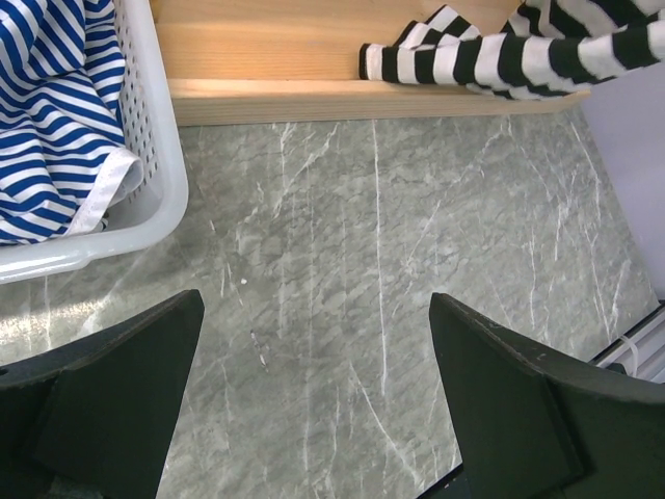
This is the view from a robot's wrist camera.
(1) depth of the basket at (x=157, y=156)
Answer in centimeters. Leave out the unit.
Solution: 24.9
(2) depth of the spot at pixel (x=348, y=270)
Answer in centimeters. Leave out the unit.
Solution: 40.4
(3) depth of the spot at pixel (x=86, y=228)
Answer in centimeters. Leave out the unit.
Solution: 23.5
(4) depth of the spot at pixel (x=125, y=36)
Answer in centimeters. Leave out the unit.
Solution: 26.6
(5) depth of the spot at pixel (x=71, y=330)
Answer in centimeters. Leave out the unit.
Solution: 29.9
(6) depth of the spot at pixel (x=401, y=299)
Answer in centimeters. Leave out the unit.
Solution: 42.4
